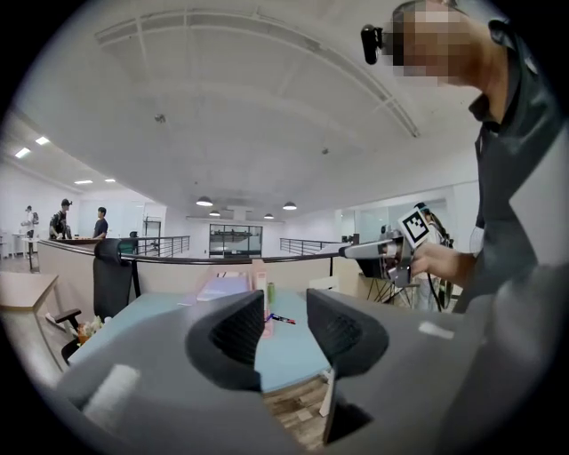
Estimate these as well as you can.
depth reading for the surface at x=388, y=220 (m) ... 4.14
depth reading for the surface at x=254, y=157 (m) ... 3.60
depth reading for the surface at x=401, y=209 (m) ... 3.77
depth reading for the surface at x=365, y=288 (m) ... 1.56
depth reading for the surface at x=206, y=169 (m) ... 3.80
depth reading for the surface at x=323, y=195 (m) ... 4.65
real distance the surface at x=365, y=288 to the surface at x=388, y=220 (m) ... 3.83
